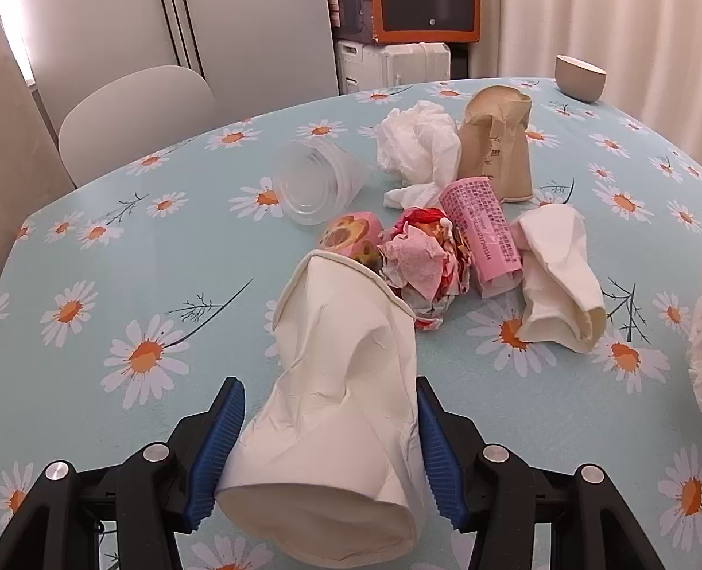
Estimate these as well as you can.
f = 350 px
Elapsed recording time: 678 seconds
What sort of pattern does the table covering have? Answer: White daisies with orange centres
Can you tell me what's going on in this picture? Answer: A gripper with two blue-padded jaws is at a crumpled white paper cup on a table scattered with used cups, crumpled tissue and wrappers.
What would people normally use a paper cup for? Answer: It is normally used for holding drinks.
does the camera sit more than 120 mm from the daisy tablecloth @ (96,268)
Yes or no? Answer: Yes
Between the point @ (417,144) and point (292,454), which is nearer the lens? Answer: Point (292,454)
I'm checking: point (130,305) further than 100 mm from the camera? Yes or no? Answer: Yes
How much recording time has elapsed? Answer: 678 seconds
I'm trying to tell which is farther from the camera, the red crumpled wrapper @ (423,262) or the brown paper cup @ (497,147). Answer: The brown paper cup
